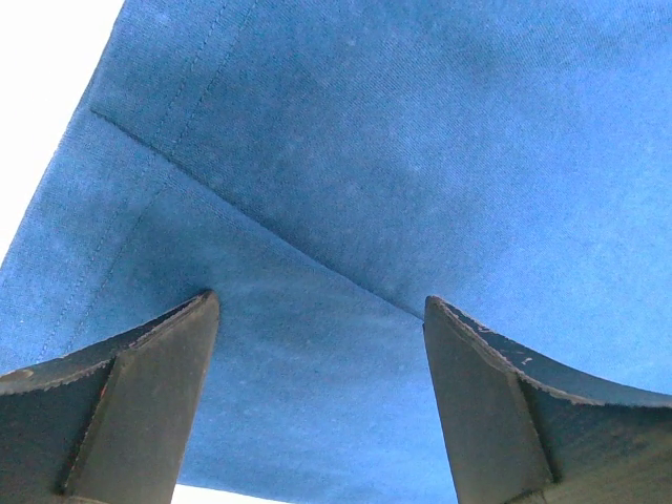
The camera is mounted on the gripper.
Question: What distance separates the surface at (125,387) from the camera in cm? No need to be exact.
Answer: 9 centimetres

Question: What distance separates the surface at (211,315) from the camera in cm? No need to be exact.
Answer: 15 centimetres

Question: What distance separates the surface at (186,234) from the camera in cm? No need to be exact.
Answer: 14 centimetres

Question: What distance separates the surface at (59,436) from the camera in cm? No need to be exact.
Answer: 7 centimetres

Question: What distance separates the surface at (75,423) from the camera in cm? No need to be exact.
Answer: 7 centimetres

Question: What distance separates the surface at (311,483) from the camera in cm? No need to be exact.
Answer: 22 centimetres

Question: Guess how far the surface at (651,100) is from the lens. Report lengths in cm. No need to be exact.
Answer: 16 centimetres

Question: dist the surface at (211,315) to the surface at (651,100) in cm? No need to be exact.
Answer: 19 centimetres

